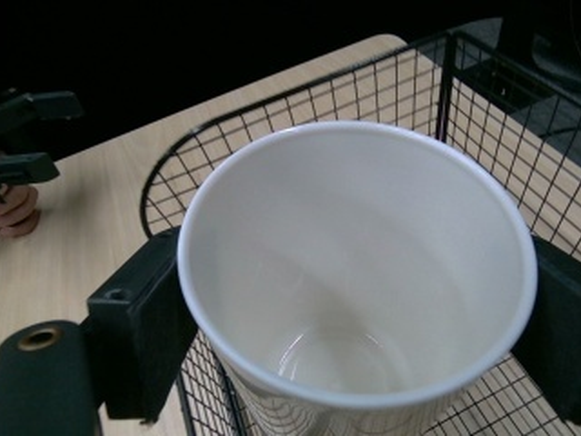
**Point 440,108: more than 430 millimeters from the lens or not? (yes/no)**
no

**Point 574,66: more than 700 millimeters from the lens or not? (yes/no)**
yes

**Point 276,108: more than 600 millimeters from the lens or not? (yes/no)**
no

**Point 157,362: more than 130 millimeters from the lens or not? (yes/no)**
no

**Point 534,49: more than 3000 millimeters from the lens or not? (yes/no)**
no

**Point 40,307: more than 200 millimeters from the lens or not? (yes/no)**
yes

